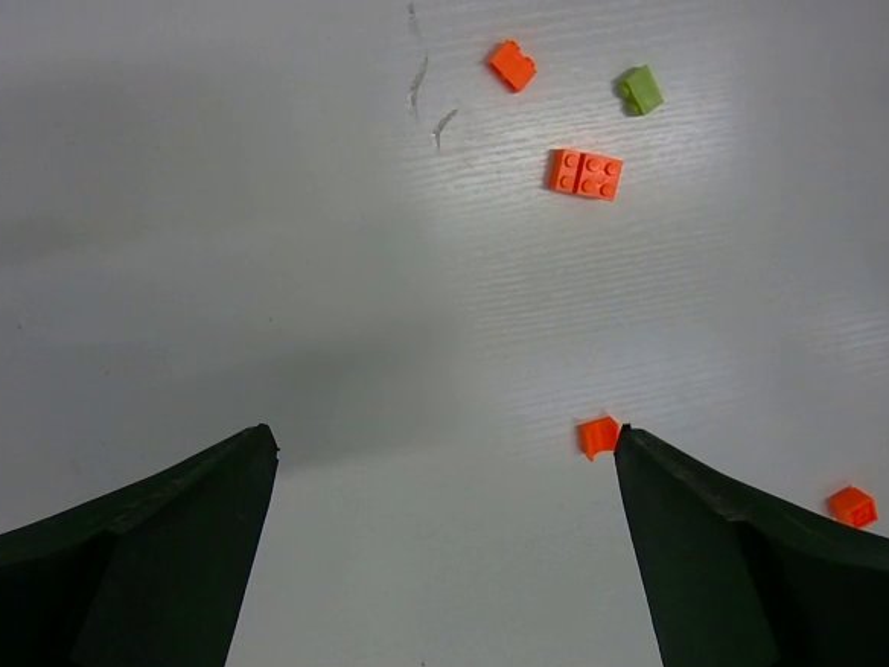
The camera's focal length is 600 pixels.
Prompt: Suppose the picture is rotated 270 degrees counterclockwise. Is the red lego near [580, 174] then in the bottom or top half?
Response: bottom

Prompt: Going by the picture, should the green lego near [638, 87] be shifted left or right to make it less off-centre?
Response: left

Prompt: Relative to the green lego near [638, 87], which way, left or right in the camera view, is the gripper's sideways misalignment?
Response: left

